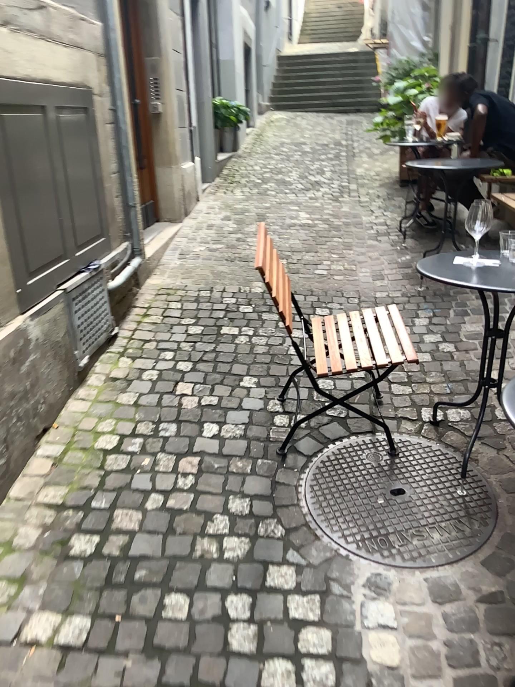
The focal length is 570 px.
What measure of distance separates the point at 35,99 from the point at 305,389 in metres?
1.72

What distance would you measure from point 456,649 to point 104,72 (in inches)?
127

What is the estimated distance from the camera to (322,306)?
3.64 meters

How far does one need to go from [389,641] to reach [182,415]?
1.29 m

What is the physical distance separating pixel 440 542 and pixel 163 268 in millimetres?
2846

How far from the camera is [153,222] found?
4.99 m

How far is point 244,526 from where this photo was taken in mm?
1983

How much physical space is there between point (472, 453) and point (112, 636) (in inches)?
57.8

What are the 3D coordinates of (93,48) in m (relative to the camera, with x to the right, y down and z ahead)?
(-0.89, -1.57, 3.11)

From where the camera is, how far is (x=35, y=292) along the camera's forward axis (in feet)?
7.78

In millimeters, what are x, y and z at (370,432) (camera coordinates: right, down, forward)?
(483, 408, 2422)

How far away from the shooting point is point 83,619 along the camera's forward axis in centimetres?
164

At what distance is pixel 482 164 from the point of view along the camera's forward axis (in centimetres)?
415

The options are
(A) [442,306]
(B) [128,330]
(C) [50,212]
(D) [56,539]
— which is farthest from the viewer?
(A) [442,306]

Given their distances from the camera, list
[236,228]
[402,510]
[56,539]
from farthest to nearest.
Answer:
[236,228], [402,510], [56,539]

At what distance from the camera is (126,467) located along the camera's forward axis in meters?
2.23

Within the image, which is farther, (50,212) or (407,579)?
(50,212)

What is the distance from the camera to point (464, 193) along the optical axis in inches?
173

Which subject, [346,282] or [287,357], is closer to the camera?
[287,357]

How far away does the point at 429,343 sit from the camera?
3.04 m

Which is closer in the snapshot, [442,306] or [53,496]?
[53,496]

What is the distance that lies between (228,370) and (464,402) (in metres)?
1.13

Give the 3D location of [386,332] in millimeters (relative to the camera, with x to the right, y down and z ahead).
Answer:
(512, -13, 2248)
